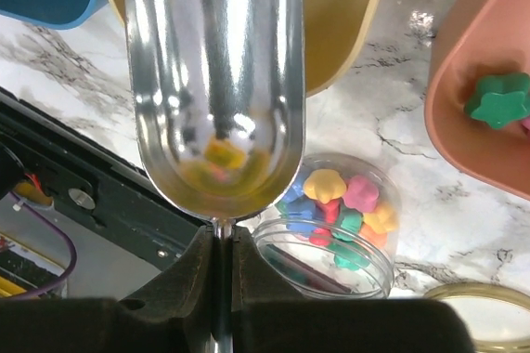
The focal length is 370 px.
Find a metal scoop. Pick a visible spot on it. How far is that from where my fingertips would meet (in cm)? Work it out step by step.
Where the fingertips would meet: pixel (226, 234), depth ≈ 14.9 cm
Metal scoop: pixel (216, 40), depth ≈ 11.3 cm
Ahead = object depth − fingertip depth = 11.3 − 14.9 = -3.6 cm
Right of the fingertips ≈ -0.1 cm
Down from the fingertips ≈ -6.5 cm
Distance = √(ahead² + right² + down²) = √((-3.6)² + (-0.1)² + (-6.5)²) = 7.4 cm
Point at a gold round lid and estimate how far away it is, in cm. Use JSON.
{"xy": [497, 314], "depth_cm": 26.4}
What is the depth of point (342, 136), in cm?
20.4
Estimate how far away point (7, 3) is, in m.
0.174
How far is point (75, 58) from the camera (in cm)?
23.9
